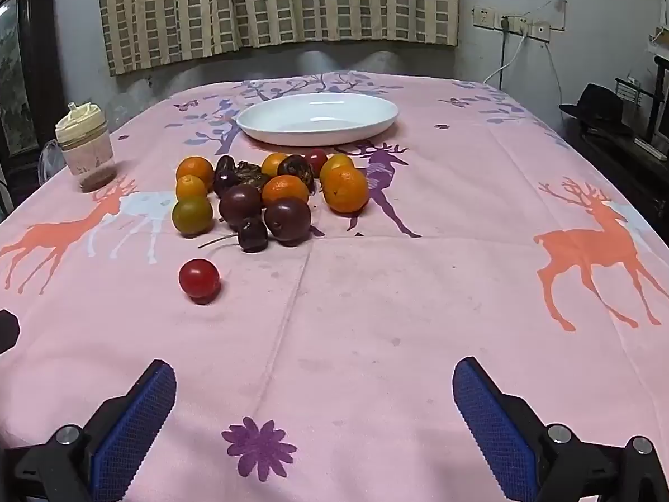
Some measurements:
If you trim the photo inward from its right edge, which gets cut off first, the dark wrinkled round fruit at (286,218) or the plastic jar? the dark wrinkled round fruit
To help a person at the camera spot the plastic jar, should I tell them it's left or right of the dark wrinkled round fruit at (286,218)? left
